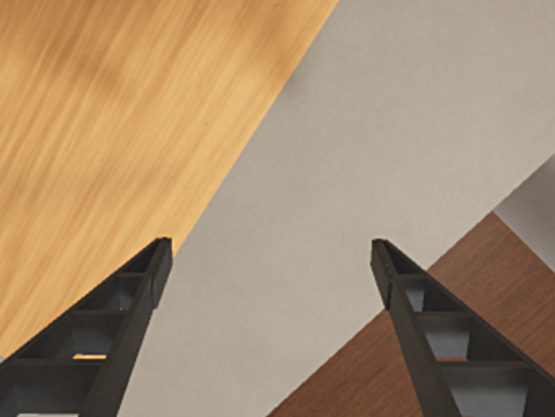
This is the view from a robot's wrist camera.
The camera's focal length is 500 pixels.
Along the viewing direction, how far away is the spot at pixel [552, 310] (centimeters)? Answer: 141 centimeters.
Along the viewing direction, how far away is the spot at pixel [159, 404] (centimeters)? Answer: 28 centimeters.
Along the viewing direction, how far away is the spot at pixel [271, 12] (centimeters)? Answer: 20 centimeters.
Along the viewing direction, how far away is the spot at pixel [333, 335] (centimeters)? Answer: 27 centimeters.
